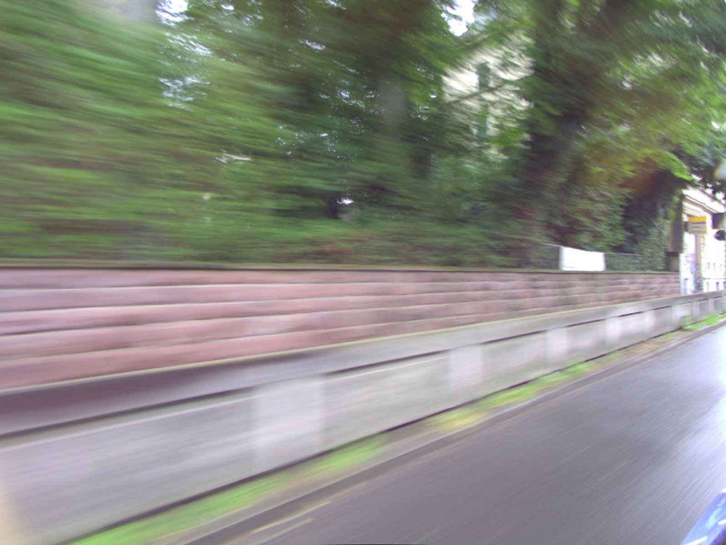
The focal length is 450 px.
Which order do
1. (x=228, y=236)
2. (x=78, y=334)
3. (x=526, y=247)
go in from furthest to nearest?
1. (x=526, y=247)
2. (x=228, y=236)
3. (x=78, y=334)

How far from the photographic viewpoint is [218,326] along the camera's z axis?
15.9 ft

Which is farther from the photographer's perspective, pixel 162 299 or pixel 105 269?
pixel 162 299

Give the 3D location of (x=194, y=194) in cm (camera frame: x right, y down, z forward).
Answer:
(-198, -89, 534)

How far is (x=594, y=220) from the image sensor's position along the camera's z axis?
44.3ft

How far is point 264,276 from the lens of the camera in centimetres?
525

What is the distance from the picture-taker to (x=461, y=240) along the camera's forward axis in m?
9.13

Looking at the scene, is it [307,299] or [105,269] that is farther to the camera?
[307,299]

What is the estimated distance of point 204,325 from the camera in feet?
15.5

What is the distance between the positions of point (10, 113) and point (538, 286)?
30.2 feet

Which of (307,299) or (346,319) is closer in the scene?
(307,299)

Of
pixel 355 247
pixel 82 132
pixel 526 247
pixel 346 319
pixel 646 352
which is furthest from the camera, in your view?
pixel 526 247

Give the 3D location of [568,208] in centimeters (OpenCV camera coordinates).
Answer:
(558, -167, 1204)

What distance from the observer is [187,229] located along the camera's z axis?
5.17 m

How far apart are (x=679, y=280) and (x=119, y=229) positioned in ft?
64.9

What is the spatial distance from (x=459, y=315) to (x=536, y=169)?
4.43 metres

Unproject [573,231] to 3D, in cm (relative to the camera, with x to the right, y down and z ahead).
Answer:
(620, -117, 1310)

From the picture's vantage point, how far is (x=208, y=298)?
4.82 m

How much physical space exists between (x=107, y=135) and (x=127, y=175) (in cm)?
41

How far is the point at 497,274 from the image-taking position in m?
8.62

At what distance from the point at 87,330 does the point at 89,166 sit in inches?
61.9

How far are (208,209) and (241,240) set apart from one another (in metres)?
0.54

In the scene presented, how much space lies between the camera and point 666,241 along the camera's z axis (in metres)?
18.3
